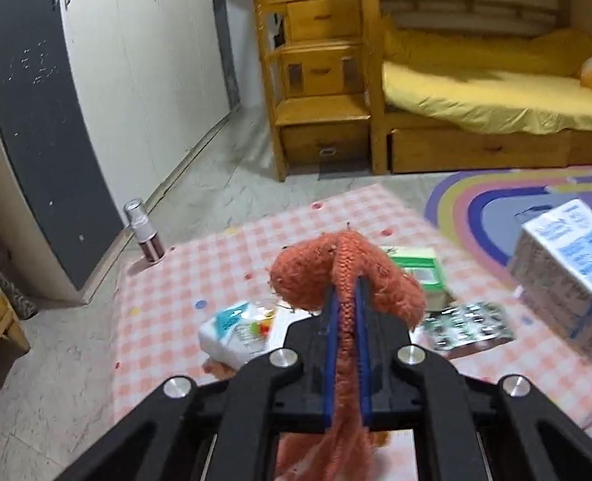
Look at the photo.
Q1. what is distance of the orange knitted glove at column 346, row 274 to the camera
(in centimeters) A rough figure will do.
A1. ~12 cm.

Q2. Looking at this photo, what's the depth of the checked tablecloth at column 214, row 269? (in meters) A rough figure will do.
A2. ~0.45 m.

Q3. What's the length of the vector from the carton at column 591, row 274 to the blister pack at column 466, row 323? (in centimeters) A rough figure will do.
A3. ~19 cm.

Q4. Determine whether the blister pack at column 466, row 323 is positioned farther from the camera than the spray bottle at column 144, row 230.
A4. No.

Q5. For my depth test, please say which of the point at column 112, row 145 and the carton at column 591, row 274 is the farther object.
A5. The point at column 112, row 145.

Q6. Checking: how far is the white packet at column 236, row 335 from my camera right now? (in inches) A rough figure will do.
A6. ~11 in.

